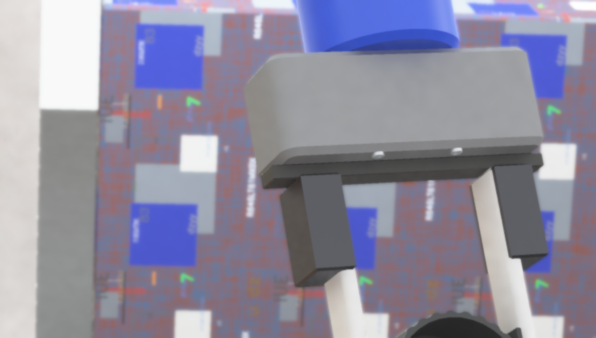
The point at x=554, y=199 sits 3.75m from the camera.
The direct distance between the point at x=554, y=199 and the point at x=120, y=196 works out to 0.65m.
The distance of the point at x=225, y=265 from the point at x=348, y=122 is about 2.77m.
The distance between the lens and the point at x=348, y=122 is 0.97m.
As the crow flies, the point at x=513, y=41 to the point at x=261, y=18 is 0.38m.
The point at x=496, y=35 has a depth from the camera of 3.68m.
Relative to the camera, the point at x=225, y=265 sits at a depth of 3.73m.
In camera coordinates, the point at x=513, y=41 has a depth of 3.69m.
